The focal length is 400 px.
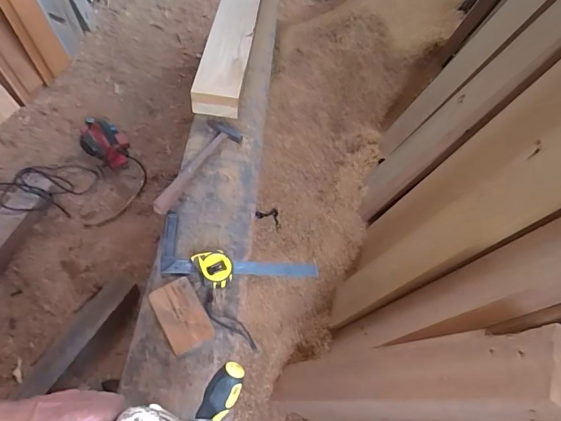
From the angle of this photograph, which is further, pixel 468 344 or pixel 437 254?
pixel 437 254

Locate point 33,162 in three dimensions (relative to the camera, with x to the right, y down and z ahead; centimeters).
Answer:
(-94.8, -18.3, 154.4)

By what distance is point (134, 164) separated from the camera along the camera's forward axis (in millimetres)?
1660

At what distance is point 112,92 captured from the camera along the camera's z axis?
1885mm

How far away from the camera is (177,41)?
7.175 ft

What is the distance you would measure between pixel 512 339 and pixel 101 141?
4.884 ft

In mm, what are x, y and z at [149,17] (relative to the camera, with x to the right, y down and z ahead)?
(-763, -1122, 2333)

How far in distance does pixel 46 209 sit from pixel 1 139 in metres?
0.472

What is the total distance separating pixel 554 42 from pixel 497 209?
316 mm

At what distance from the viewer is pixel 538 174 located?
2.144 ft

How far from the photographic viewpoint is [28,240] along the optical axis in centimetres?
136.7

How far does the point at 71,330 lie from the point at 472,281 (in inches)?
45.75

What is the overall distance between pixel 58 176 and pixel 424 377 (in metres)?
1.440

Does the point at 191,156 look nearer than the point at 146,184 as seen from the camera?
Yes

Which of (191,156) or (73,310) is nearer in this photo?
(191,156)

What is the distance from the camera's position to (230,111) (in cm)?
100.6

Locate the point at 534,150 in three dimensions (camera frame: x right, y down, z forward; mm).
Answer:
(417, -98, 659)

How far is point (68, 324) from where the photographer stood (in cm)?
127.4

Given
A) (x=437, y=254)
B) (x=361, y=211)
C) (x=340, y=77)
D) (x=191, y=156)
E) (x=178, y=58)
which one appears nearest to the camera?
(x=437, y=254)

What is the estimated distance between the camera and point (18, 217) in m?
1.372

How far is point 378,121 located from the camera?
140.1cm

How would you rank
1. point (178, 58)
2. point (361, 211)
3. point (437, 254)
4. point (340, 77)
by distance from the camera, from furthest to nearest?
point (178, 58) → point (340, 77) → point (361, 211) → point (437, 254)

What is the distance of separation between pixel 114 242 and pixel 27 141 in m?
0.596
